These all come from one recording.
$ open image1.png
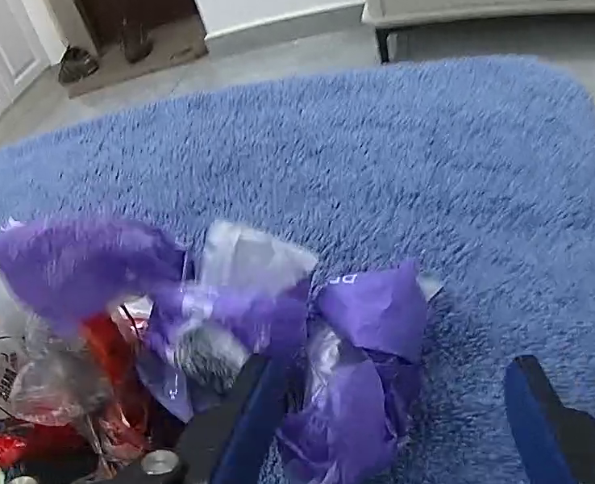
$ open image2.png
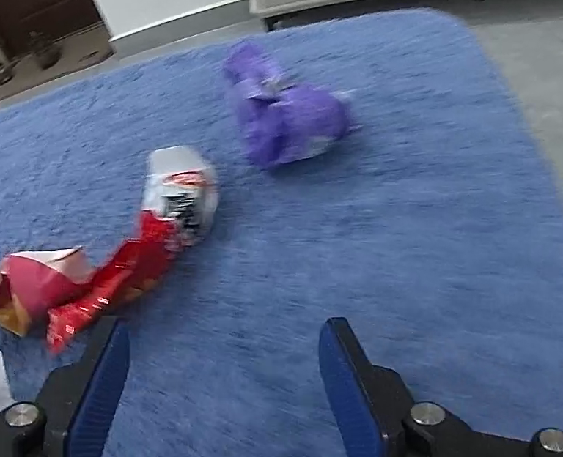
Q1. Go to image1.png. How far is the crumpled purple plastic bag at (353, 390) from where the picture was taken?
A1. 11.0 cm

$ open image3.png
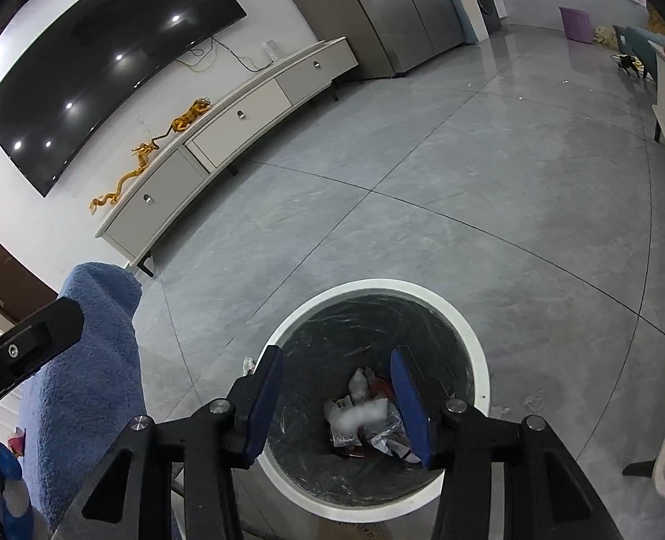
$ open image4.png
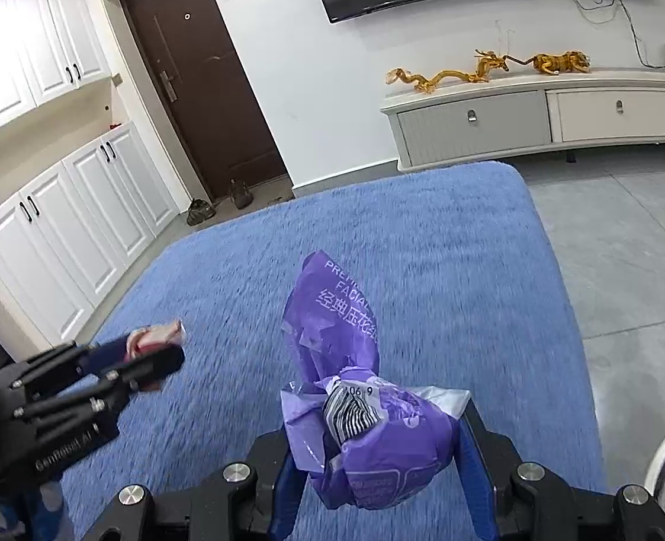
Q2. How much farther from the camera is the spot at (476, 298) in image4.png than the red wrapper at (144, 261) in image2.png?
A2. 4.9 cm

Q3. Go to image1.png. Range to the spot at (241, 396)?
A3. 9.9 cm

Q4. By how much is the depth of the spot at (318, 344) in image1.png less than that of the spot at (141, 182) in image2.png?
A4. 12.5 cm

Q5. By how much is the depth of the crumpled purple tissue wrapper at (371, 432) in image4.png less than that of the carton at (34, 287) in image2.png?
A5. 8.7 cm

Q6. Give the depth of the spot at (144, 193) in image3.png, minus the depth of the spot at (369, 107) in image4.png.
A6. -43.8 cm

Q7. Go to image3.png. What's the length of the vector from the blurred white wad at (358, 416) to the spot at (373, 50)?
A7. 184.6 cm

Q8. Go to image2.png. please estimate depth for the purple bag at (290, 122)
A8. 19.7 cm

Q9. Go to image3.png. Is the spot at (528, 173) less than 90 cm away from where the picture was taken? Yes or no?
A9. yes

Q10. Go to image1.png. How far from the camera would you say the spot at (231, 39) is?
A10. 158.8 cm

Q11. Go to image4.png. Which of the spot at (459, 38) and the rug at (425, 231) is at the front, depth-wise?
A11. the rug at (425, 231)

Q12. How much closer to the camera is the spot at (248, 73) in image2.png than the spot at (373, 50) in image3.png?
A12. 108.3 cm

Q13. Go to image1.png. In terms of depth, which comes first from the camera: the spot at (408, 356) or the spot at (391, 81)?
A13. the spot at (408, 356)

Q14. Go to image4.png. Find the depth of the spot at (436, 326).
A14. 22.8 cm

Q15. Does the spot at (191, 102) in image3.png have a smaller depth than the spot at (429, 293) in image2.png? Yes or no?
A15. no

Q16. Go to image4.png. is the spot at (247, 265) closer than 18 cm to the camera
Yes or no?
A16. no

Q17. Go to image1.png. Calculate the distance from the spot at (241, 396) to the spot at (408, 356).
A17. 4.4 cm

